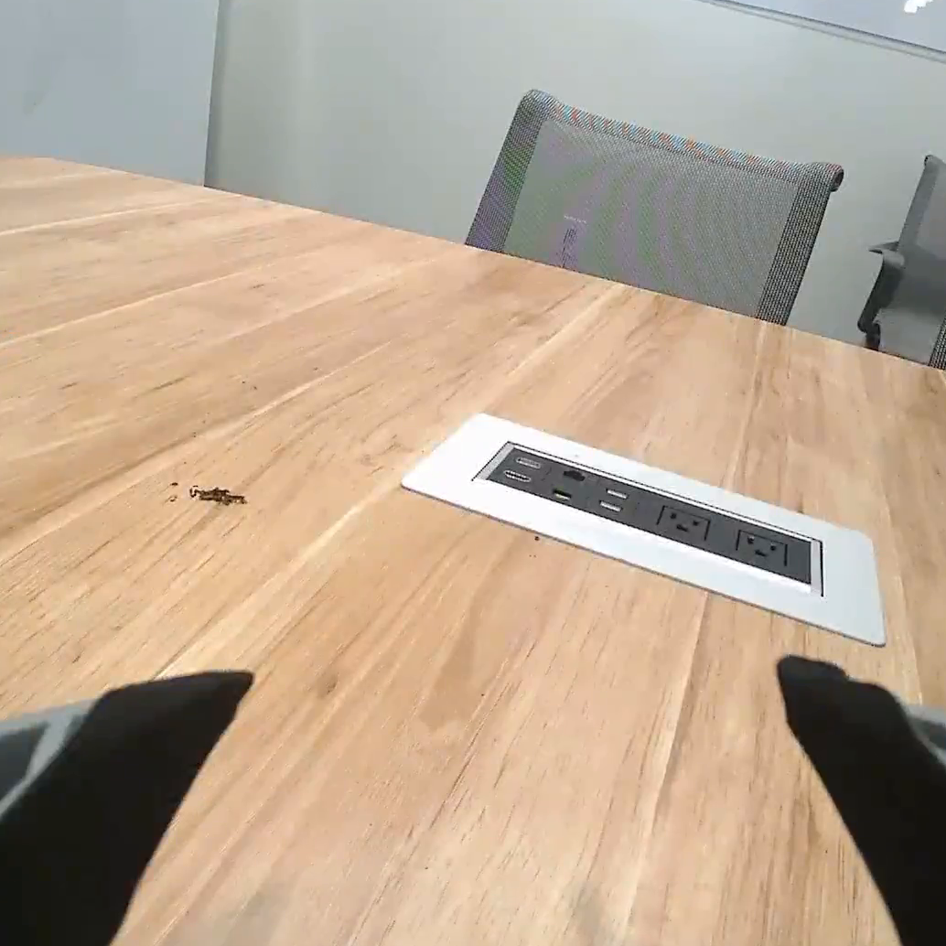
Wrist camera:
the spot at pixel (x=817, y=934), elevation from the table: 0.000 meters
